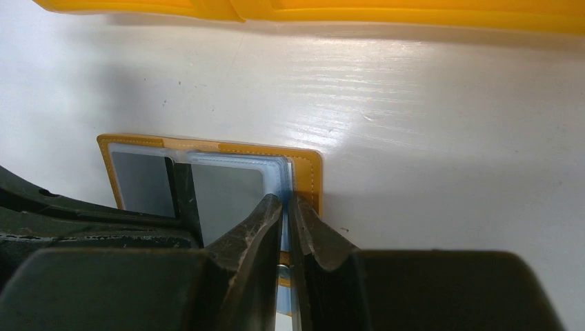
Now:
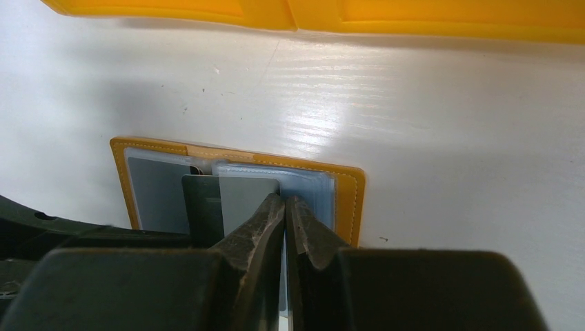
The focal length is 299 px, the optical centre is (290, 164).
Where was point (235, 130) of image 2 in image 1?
[208, 121]
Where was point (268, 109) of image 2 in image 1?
[236, 101]
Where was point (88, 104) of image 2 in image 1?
[82, 98]
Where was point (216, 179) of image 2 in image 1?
[189, 166]
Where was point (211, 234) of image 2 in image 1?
[186, 222]
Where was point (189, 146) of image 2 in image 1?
[165, 139]
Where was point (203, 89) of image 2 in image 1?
[179, 83]
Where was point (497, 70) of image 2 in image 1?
[441, 59]
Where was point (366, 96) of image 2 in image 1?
[323, 86]
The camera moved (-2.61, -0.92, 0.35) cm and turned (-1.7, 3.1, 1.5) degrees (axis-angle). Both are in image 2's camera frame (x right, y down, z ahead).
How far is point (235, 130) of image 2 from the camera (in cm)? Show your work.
In image 1: (208, 121)
Lens distortion: small
With the camera's turn undone = (208, 121) rotated by (1.7, -3.1, -1.5) degrees = (189, 114)
Disparity in x = 189 - 235 = -46 px
Pixels from centre = 189 - 290 = -101 px
Depth = (focal length × move right - pixels from centre × move ahead) / disparity = (299 × (-2.61) - (-101) × 0.35) / (-46) = (-780.39 - (-35.35)) / (-46) = -745.04 / (-46) = 16.2 cm
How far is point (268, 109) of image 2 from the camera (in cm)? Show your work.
In image 1: (236, 101)
Lens distortion: small
With the camera's turn undone = (236, 101) rotated by (1.7, -3.1, -1.5) degrees = (217, 93)
Disparity in x = 217 - 268 = -51 px
Pixels from centre = 217 - 290 = -73 px
Depth = (focal length × move right - pixels from centre × move ahead) / disparity = (299 × (-2.61) - (-73) × 0.35) / (-51) = (-780.39 - (-25.55)) / (-51) = -754.84 / (-51) = 14.8 cm
